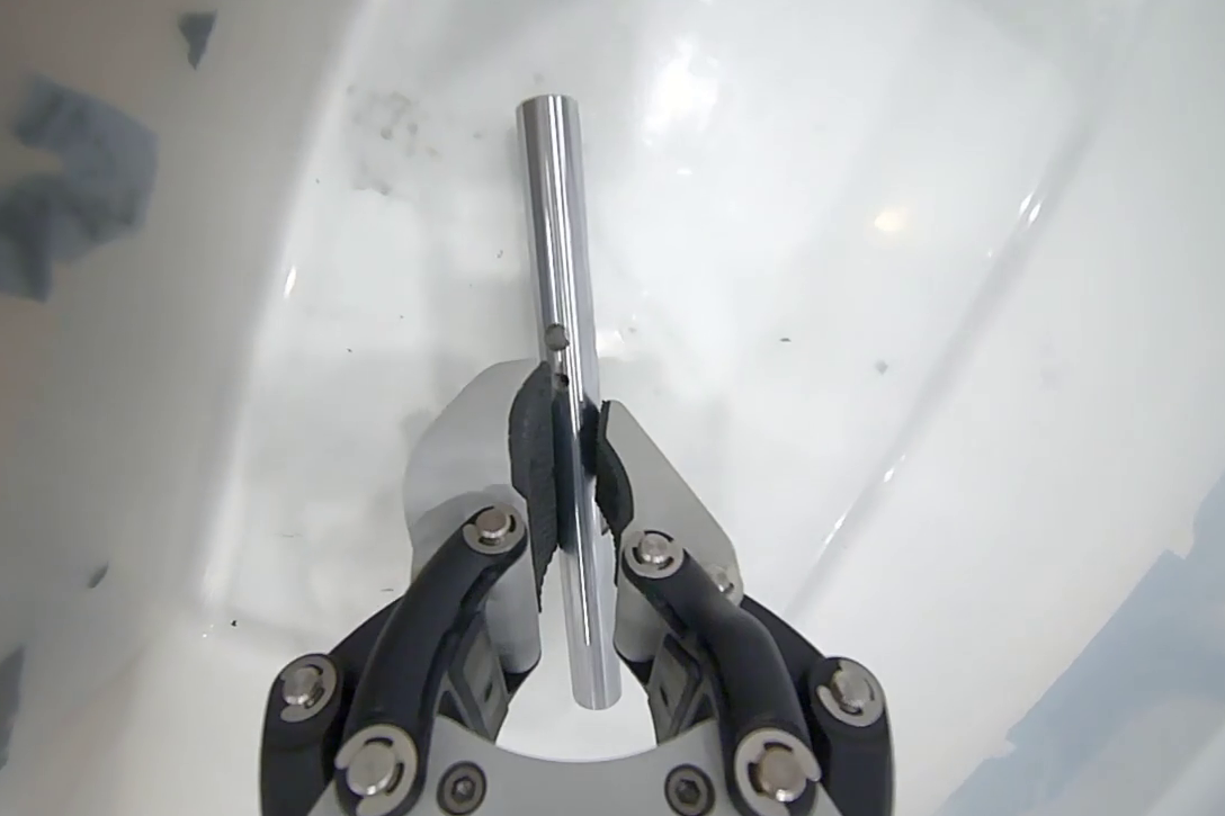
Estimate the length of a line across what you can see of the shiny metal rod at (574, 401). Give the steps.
Physical size ≈ 14.7 cm
Edge pixels: (545, 95), (604, 707)
Apparent size = √((604 − 545)² + (707 − 95)²) = 615 px
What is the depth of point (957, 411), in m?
0.155
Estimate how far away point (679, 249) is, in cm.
13.6
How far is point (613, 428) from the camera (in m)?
0.118
